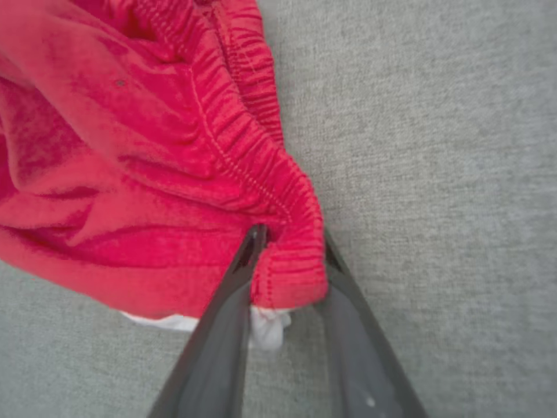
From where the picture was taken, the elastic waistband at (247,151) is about 10.1 cm away.
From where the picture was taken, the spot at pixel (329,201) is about 10.0 cm away.
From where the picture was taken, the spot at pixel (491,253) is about 7.9 cm away.
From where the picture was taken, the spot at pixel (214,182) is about 10.6 cm away.
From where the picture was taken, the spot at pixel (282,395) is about 9.4 cm away.
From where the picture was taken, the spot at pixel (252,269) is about 7.8 cm away.
